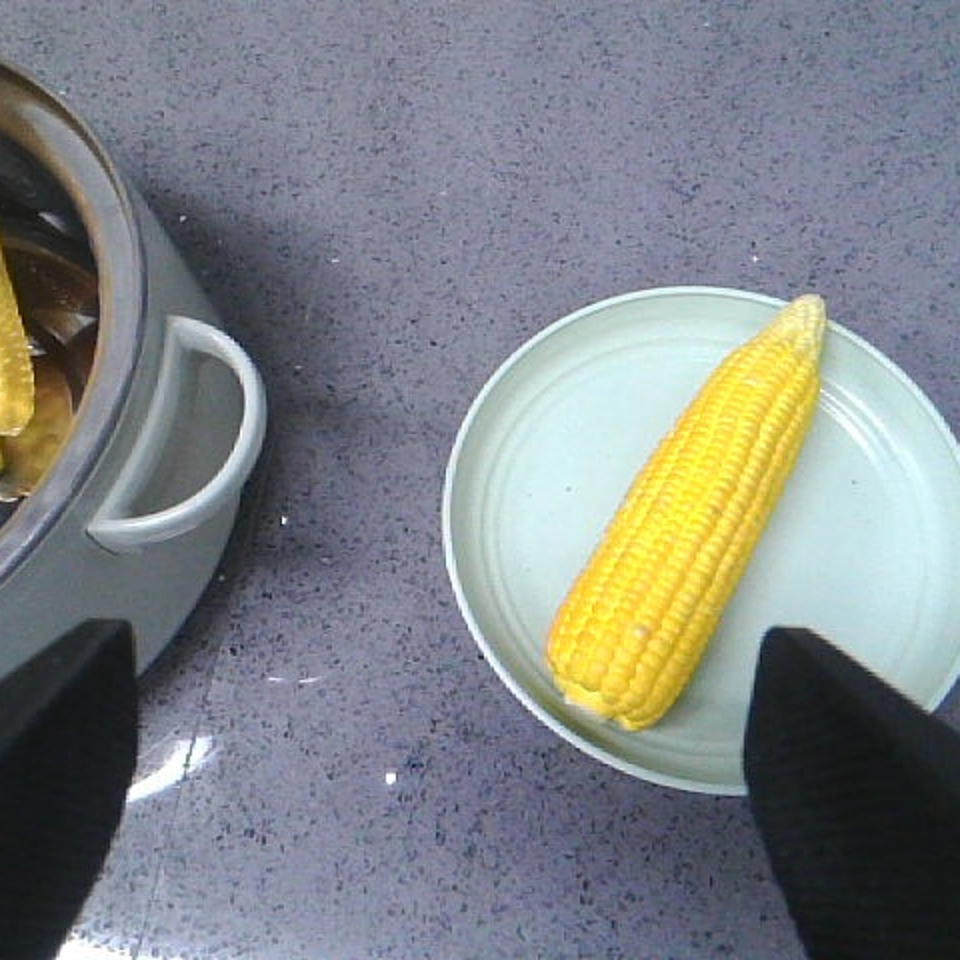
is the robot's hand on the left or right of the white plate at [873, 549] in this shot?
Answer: Left
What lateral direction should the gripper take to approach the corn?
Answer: Right
